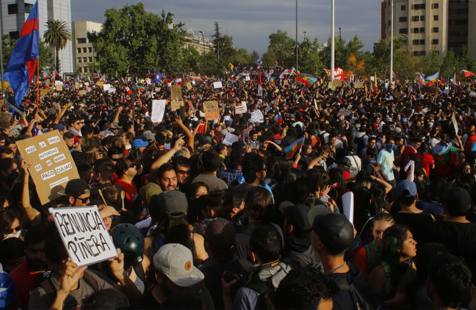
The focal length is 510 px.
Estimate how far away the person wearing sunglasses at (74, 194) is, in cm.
507.8
